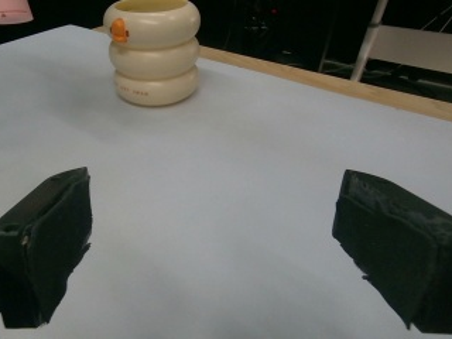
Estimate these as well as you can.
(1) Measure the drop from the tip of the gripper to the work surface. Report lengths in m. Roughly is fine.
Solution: 0.09 meters
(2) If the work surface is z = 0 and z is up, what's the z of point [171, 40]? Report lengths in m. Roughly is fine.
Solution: 0.07 meters
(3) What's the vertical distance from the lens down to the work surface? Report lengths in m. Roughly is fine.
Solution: 0.17 meters
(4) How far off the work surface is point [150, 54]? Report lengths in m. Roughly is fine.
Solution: 0.06 meters
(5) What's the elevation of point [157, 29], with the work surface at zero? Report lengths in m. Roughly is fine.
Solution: 0.09 meters
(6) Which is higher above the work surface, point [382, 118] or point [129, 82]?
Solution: point [129, 82]
